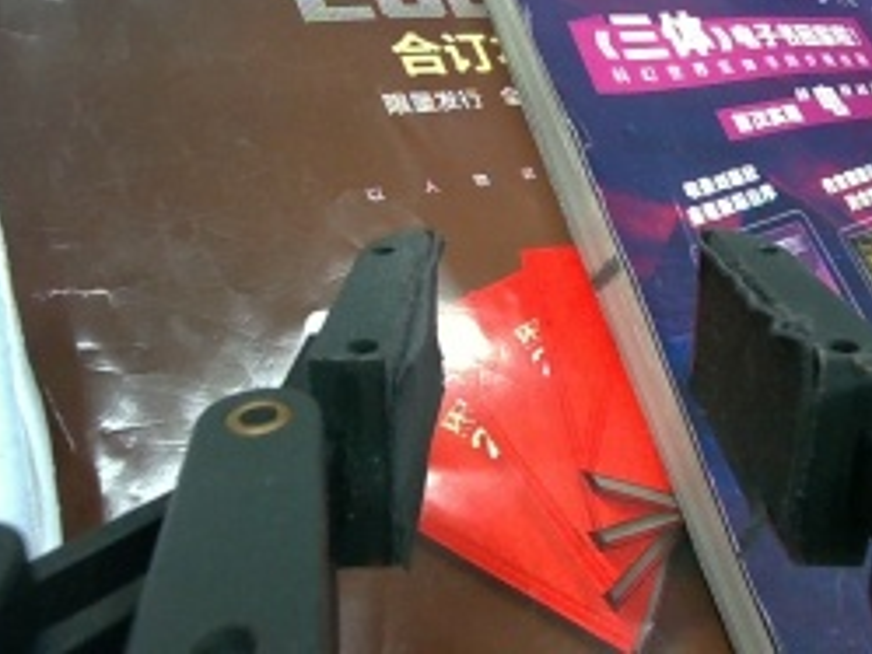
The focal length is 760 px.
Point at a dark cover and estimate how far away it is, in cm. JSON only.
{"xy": [246, 96], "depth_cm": 16.1}
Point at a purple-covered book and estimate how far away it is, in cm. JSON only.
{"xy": [747, 96], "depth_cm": 21.3}
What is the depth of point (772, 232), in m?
0.188
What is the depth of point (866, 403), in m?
0.073
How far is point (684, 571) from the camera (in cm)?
14.1
